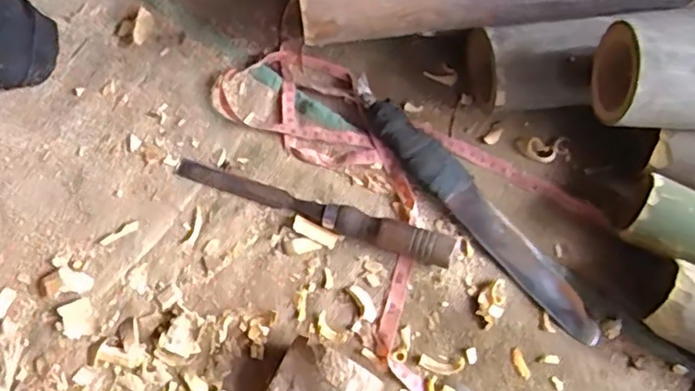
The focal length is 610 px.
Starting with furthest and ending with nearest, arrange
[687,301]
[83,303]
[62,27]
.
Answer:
[62,27] → [83,303] → [687,301]

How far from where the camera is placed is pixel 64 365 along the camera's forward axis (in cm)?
45.8

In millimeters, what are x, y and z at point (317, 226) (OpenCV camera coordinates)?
(-24, 25, 496)

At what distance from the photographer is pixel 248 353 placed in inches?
18.35

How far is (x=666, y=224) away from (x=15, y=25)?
0.564 m

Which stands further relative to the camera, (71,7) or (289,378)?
(71,7)

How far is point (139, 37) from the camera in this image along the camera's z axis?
56.2cm

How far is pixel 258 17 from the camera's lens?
587 millimetres

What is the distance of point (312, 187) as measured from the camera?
50.9 centimetres

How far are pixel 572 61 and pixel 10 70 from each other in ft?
1.539

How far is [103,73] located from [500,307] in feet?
1.309

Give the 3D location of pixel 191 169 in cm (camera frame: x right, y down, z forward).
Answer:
(-13.3, -2.2, 52.2)

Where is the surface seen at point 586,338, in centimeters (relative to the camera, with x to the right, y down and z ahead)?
(18.2, 10.9, 46.7)

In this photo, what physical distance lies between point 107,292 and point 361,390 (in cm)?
21.8

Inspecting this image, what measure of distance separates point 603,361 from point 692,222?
121 millimetres

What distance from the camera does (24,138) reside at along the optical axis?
20.85 inches

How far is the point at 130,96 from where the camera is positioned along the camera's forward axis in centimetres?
54.6

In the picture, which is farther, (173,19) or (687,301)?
(173,19)

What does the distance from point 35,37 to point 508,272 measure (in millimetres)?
459

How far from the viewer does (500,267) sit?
1.599 ft

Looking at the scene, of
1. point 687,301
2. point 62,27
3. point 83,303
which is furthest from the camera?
point 62,27

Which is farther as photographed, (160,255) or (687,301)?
(160,255)

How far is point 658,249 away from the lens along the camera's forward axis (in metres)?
0.458
